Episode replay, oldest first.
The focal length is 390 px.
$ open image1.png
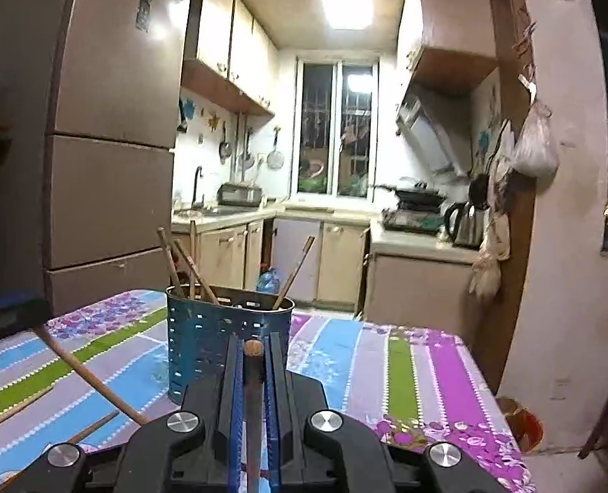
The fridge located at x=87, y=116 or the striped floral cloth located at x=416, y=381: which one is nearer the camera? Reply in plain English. The striped floral cloth sits closer.
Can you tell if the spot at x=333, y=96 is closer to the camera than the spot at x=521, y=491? no
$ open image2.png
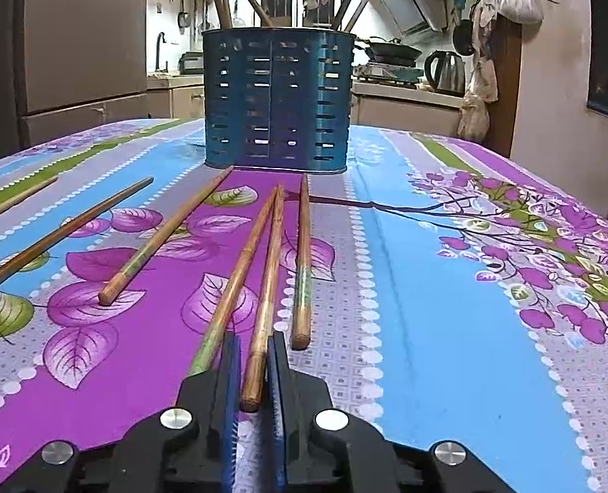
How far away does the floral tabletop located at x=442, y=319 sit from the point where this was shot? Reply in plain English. That's 162 millimeters.
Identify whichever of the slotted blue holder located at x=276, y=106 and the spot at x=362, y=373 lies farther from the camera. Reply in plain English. The slotted blue holder located at x=276, y=106, by depth.
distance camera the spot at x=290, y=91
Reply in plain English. Roughly 341 millimeters.
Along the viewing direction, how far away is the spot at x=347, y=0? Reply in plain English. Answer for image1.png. About 2296 millimeters.
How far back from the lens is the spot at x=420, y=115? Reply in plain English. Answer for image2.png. Around 1516 millimeters.
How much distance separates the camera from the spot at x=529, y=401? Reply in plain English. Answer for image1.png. 1304 millimeters from the camera.
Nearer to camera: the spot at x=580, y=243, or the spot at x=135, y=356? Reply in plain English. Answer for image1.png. It's the spot at x=135, y=356.
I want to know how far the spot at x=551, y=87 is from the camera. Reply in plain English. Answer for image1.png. Approximately 1149 millimeters.
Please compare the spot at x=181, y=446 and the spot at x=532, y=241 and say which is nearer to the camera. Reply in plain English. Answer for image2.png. It looks like the spot at x=181, y=446 is nearer.
